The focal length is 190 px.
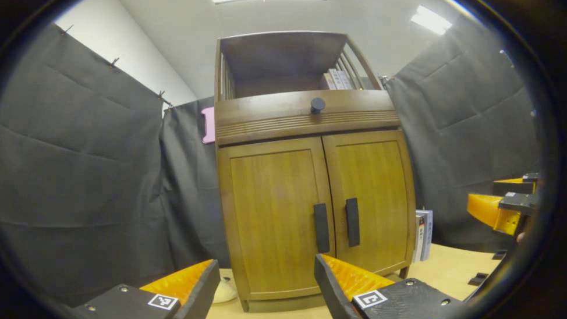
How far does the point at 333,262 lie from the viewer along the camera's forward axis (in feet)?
0.394

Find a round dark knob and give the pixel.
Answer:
(316,105)

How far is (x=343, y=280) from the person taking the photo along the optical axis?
0.094 m

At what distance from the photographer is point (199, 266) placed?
4.26 inches

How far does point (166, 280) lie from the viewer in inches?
3.14

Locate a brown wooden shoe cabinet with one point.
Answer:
(316,208)
